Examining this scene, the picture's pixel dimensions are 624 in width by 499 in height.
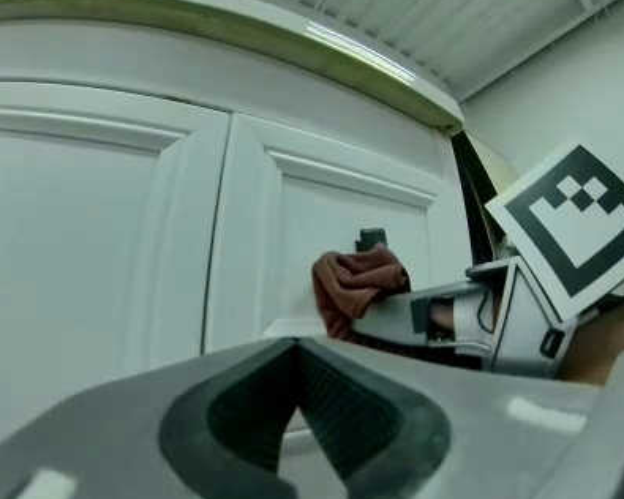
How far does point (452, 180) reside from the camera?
0.328 metres

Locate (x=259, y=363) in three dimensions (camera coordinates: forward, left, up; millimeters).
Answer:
(87, 19, -44)

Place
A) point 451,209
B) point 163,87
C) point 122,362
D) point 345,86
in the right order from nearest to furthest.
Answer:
point 122,362, point 163,87, point 345,86, point 451,209

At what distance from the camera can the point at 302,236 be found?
205mm

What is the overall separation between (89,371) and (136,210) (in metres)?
0.120

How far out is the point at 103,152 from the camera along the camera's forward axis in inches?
5.24

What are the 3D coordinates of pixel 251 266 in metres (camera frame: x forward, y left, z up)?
(0.177, 0.045, -0.013)

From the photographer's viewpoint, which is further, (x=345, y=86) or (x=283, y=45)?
(x=345, y=86)

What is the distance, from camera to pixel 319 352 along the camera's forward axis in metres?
0.099

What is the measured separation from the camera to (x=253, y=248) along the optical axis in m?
0.179

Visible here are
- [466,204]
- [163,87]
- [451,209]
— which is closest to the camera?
[163,87]

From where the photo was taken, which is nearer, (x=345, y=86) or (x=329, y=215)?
(x=329, y=215)

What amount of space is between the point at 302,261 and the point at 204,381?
5.52 inches

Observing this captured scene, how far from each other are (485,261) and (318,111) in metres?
1.775

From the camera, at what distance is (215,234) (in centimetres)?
16.6

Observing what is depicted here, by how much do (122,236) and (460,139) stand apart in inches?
85.33

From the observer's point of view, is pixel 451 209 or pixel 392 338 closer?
pixel 392 338

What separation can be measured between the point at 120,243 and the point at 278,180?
0.439 feet

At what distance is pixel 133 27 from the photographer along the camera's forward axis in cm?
13.9

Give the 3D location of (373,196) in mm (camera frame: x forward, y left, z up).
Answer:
(251, -67, 56)

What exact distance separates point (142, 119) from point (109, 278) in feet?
0.416

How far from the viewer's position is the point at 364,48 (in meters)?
0.236

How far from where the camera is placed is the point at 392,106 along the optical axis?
29.0cm
